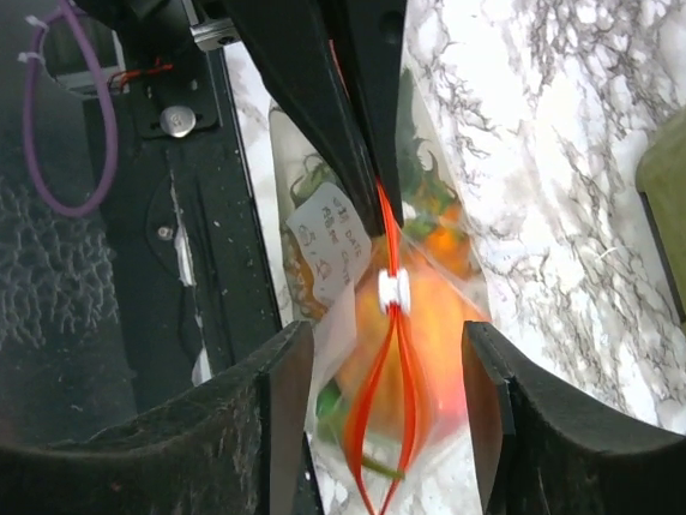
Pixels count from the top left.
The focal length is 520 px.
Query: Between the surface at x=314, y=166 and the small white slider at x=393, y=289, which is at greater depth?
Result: the surface at x=314, y=166
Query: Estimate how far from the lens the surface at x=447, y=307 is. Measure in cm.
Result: approximately 19.4 cm
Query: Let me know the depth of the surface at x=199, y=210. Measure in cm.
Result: approximately 47.1 cm
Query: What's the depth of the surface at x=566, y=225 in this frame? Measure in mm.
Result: approximately 460 mm
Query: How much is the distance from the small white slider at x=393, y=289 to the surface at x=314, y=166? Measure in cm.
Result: approximately 9.8 cm
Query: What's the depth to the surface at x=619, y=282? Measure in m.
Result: approximately 0.449 m
